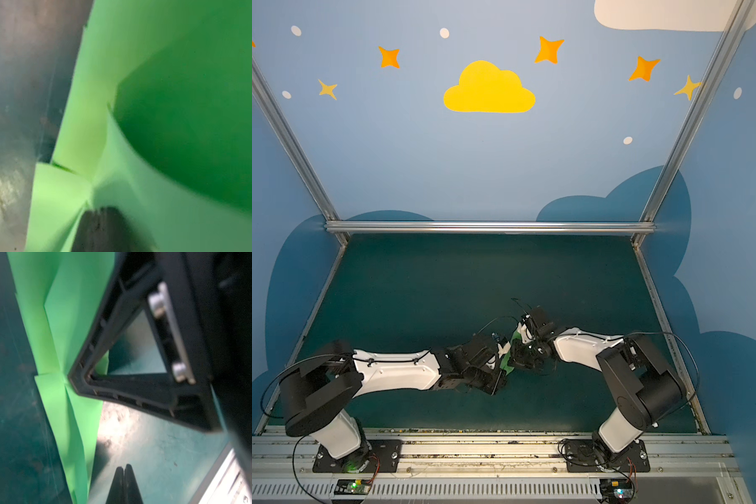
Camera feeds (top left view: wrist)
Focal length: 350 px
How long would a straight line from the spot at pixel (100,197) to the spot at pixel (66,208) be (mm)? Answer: They're about 18 millimetres apart.
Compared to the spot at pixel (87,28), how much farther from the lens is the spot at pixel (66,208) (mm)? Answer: My estimate is 36 millimetres.
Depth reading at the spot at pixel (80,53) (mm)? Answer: Roughly 82 millimetres from the viewpoint.
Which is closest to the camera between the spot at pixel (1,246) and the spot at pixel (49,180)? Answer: The spot at pixel (49,180), I think.
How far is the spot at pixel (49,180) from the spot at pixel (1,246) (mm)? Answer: Around 60 millimetres, point to point.
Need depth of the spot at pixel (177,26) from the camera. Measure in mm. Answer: Close to 66 millimetres.
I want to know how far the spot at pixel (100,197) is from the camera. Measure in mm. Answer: 100 millimetres from the camera.
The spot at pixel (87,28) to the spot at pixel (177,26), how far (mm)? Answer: They're about 22 millimetres apart.
